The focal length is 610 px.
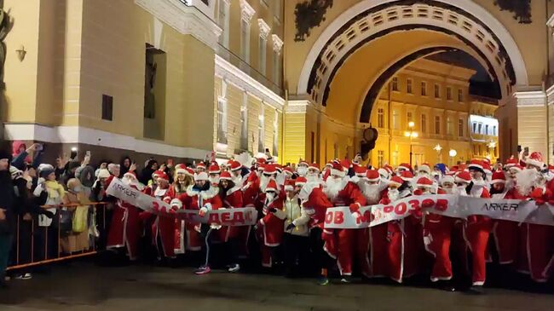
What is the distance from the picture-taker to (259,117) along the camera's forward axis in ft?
101

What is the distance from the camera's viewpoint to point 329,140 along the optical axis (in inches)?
1654

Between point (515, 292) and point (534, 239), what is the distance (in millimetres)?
1001

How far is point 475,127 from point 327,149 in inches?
1294

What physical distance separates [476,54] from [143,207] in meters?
30.2

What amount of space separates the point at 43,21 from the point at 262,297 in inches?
326

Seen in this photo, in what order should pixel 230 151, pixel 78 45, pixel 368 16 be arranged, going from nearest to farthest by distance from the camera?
pixel 78 45 < pixel 230 151 < pixel 368 16

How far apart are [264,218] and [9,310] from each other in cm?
476

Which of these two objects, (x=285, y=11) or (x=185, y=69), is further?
(x=285, y=11)

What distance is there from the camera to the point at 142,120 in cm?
1686

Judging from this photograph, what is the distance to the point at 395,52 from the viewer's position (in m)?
45.0

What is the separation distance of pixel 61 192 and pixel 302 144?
79.5ft

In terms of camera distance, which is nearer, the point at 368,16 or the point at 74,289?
the point at 74,289

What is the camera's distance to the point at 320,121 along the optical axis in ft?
128

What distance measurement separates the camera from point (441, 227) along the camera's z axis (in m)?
9.91

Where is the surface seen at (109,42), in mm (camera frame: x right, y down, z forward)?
(-4180, -2829, 15164)

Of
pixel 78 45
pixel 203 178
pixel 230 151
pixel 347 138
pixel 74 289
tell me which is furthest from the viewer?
pixel 347 138

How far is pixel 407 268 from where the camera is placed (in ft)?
34.4

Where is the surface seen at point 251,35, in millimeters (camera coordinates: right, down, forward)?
(-1229, -5875, 29703)

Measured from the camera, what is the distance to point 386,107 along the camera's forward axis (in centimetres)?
5803

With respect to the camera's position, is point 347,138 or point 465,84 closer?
point 347,138

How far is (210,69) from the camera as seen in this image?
845 inches

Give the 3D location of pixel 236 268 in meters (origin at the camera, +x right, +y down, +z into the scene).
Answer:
(-0.78, 2.18, 11.71)
